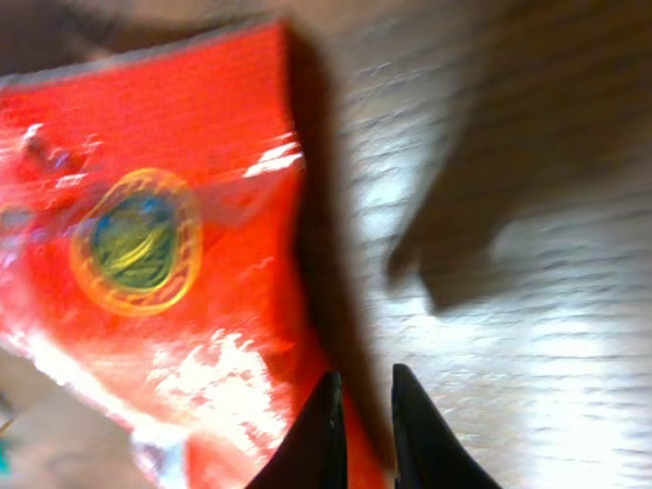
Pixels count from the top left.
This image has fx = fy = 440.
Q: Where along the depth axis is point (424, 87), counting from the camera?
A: Its depth is about 3.0 inches.
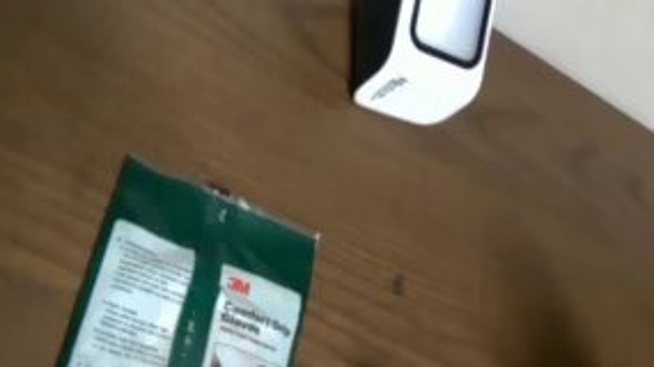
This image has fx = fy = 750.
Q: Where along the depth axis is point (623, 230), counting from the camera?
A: Its depth is about 29.0 inches.
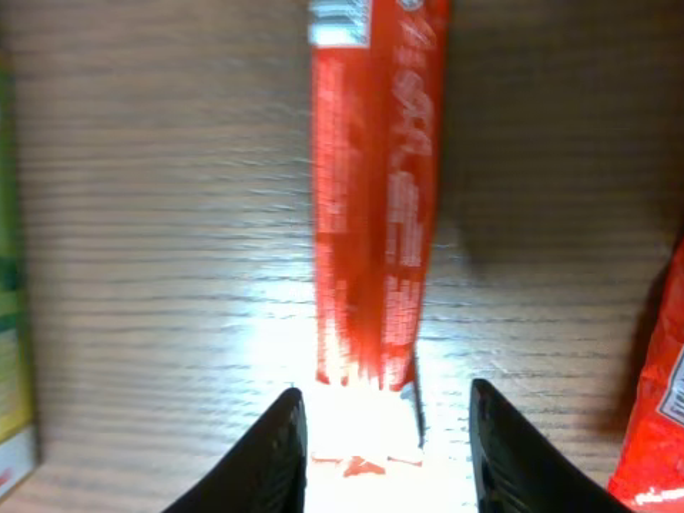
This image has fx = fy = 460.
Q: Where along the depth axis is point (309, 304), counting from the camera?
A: Its depth is about 5.2 inches.
